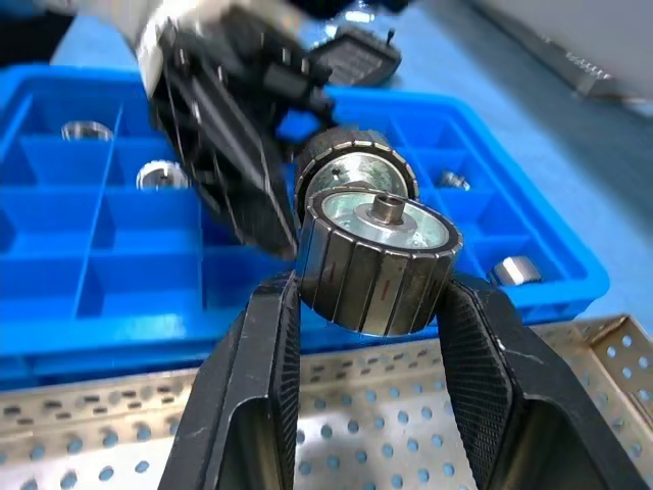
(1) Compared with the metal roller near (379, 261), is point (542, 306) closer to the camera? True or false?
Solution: False
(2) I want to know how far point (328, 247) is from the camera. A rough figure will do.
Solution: 8 cm
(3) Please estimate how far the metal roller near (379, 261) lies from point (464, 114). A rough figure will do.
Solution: 30 cm
